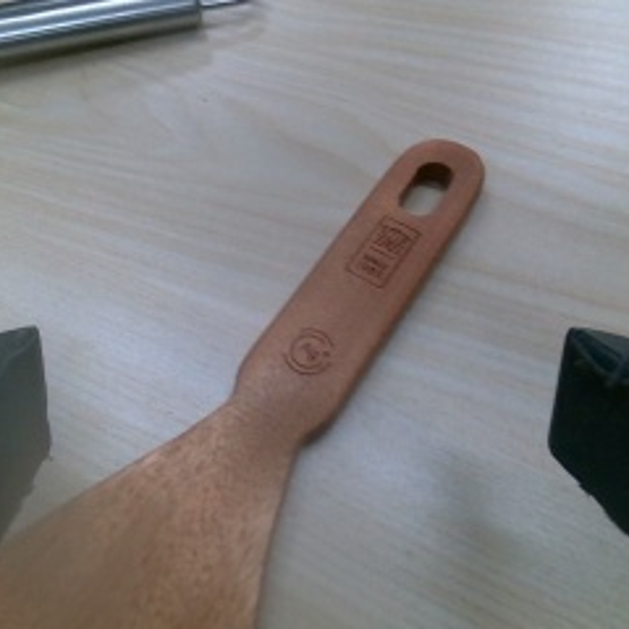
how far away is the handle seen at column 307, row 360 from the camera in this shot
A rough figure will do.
Approx. 13 cm.
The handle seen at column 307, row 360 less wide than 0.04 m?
Yes.
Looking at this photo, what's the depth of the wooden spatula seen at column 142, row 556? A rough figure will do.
Approx. 12 cm.
